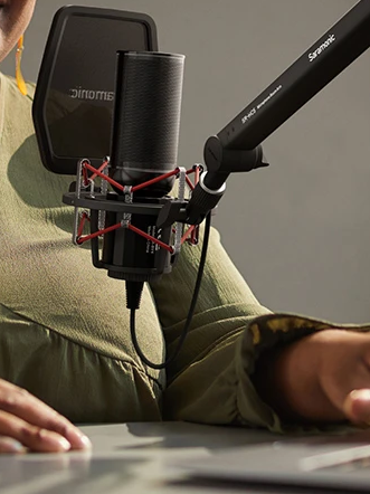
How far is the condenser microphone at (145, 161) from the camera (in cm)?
90.7
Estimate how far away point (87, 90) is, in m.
1.14
